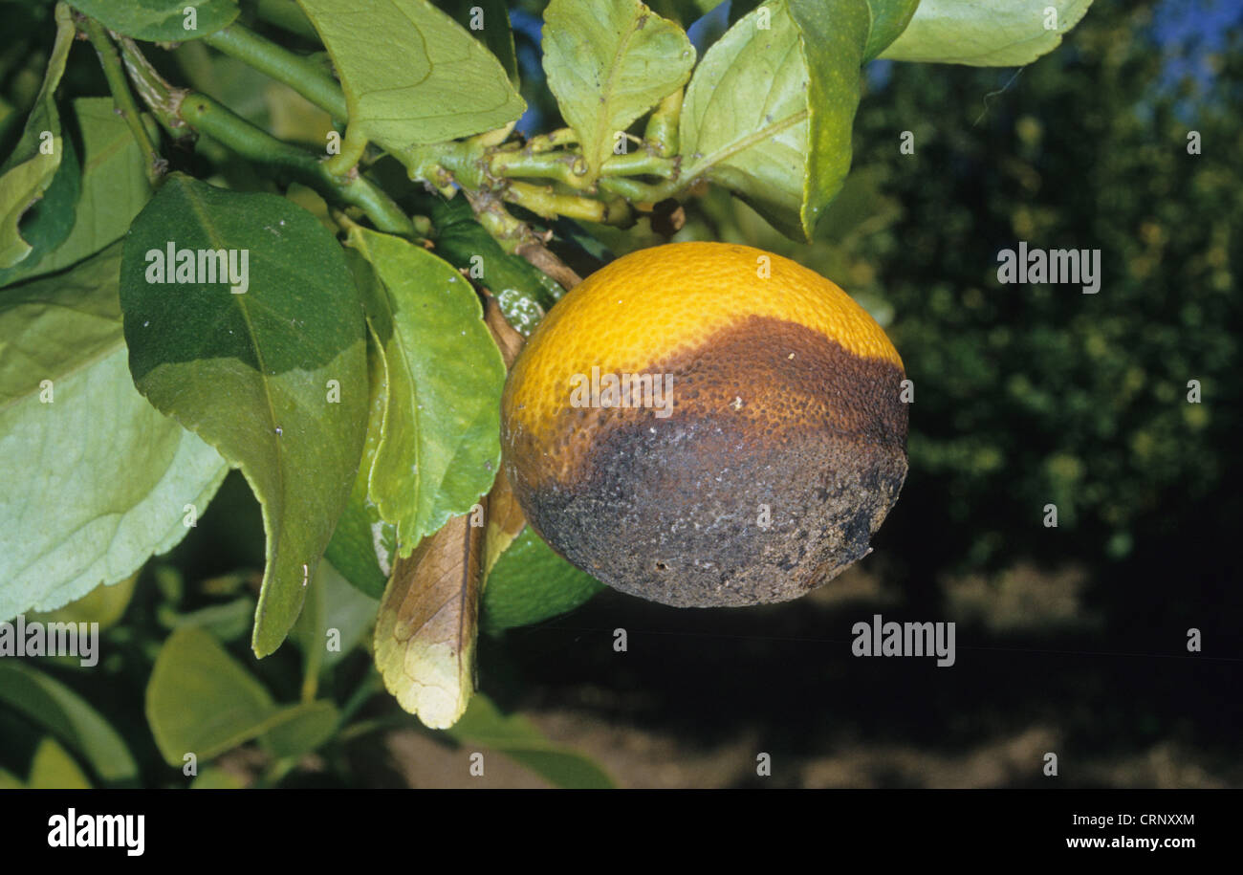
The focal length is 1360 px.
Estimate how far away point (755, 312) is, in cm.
23.7
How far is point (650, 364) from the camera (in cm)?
23.5
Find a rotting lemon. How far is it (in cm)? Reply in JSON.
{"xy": [715, 432], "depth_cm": 22.8}
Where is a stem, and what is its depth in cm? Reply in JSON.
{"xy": [293, 162], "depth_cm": 25.7}
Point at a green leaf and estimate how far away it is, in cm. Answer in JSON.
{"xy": [255, 364], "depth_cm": 22.4}
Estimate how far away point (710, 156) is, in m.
0.25
